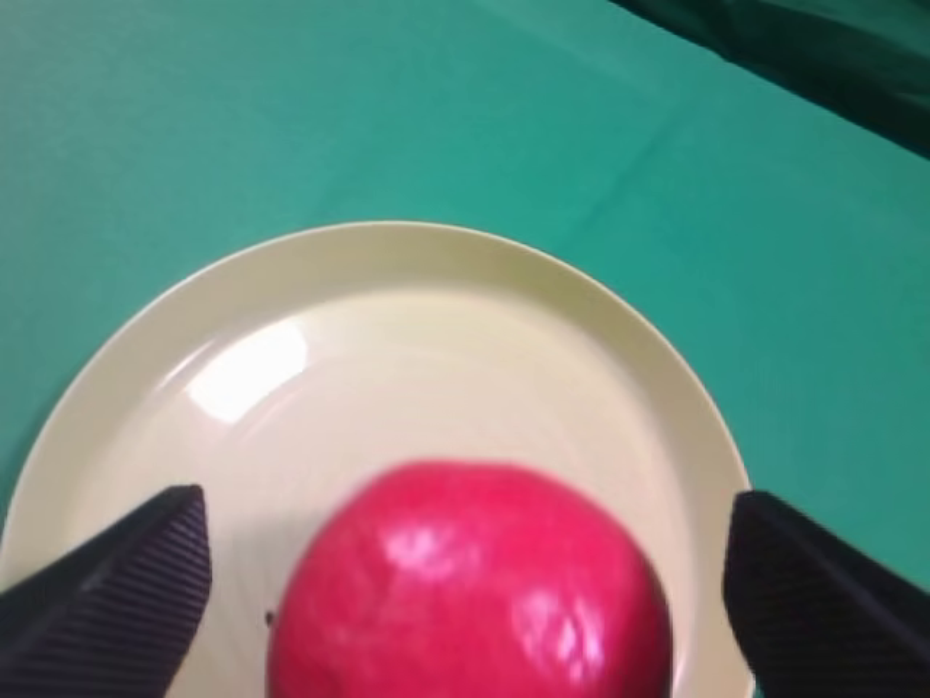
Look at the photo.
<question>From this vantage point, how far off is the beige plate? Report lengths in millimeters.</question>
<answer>218 mm or so.</answer>
